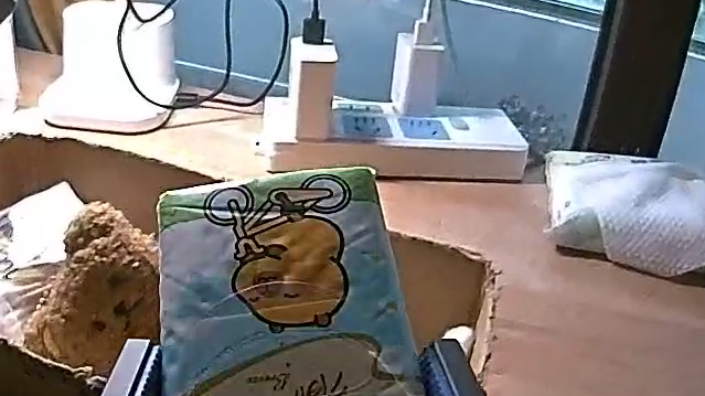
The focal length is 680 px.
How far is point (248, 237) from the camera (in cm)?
13.0
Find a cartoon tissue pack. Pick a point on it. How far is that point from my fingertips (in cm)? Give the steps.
Where the fingertips would meet: at (295, 362), depth ~ 12.9 cm
Cartoon tissue pack: at (285, 333), depth ~ 11.5 cm
Forward = object depth - fingertip depth = 11.5 - 12.9 = -1.4 cm
Right of the fingertips ~ -0.2 cm
Down from the fingertips ~ -0.9 cm
Distance = sqrt(forward**2 + right**2 + down**2) = sqrt((-1.4)**2 + (-0.2)**2 + (-0.9)**2) = 1.7 cm
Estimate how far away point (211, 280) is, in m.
0.12
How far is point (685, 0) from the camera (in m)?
0.47
